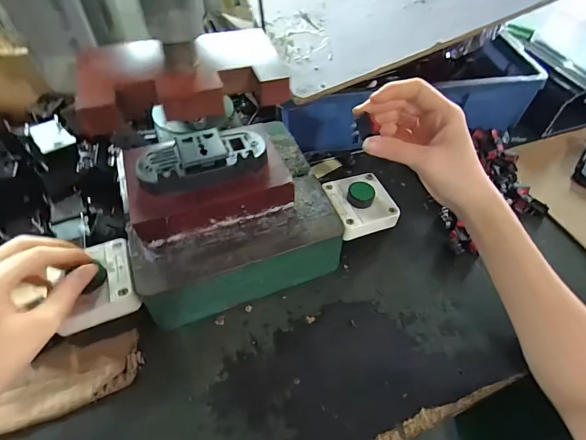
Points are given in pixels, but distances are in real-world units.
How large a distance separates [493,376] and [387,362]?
0.320 feet

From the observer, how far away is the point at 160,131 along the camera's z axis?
0.44 meters

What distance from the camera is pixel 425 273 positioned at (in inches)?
15.30

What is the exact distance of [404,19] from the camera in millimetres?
394

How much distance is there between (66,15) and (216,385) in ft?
1.10

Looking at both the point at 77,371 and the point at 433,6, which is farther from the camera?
the point at 433,6

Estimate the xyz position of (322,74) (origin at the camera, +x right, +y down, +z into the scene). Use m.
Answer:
(0.032, -0.151, 0.376)

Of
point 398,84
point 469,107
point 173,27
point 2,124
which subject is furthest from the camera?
point 469,107

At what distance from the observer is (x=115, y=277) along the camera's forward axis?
324mm

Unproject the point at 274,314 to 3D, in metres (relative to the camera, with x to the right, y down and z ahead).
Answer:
(-0.017, 0.095, 0.366)

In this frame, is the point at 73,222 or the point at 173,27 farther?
the point at 73,222

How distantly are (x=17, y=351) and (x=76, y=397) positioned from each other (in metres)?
0.08

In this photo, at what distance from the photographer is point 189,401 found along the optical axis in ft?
1.03

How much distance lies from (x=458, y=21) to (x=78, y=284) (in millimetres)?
443

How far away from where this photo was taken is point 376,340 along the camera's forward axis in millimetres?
345

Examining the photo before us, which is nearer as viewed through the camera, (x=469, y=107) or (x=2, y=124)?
(x=2, y=124)

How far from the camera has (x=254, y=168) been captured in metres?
0.34

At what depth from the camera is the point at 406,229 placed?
426 mm

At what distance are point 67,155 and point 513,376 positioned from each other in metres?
0.50

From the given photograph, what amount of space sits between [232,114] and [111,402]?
12.98 inches

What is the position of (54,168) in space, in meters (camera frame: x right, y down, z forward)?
(-0.257, -0.056, 0.410)

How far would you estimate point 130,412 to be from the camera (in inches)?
12.10

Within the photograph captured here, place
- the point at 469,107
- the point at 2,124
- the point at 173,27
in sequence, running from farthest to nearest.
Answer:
the point at 469,107
the point at 2,124
the point at 173,27
